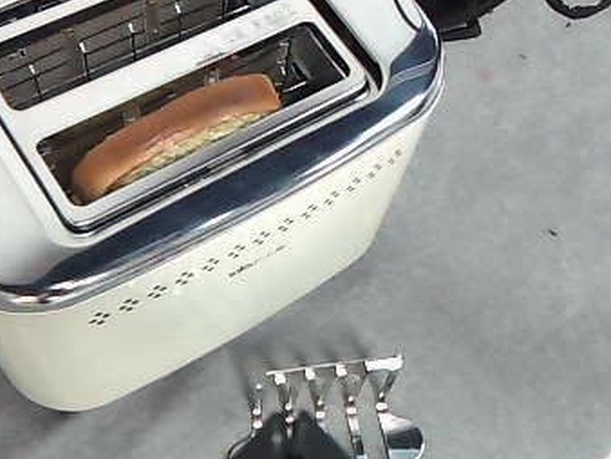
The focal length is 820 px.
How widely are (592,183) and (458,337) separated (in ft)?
0.53

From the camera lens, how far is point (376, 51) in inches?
15.04

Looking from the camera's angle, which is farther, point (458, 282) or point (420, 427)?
point (458, 282)

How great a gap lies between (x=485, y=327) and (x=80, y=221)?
0.30 m

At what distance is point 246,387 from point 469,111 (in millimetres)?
265

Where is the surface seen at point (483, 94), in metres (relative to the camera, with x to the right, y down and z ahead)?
(0.131, -0.099, 0.615)

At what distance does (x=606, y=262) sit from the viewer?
56.2 centimetres

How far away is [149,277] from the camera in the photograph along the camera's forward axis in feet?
1.09

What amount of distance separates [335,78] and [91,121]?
11.2cm

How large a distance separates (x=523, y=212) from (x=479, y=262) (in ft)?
0.17

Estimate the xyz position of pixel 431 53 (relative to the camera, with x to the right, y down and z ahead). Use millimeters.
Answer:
(58, -81, 385)

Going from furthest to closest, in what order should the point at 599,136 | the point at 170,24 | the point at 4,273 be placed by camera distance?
the point at 599,136, the point at 170,24, the point at 4,273

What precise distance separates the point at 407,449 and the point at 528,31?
346mm

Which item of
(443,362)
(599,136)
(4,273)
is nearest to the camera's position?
(4,273)

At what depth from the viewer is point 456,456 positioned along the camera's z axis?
48.8cm

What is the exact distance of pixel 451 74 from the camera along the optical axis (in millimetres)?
619

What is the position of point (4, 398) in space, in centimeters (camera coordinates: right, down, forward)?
(-17.4, 9.8, 46.8)

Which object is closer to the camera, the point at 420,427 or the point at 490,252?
the point at 420,427

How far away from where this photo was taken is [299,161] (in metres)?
0.35

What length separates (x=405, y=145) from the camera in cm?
39.9

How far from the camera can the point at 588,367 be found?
52.5 centimetres

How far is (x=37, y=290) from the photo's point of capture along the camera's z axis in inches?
12.20

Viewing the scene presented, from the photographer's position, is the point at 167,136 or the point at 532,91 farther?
the point at 532,91
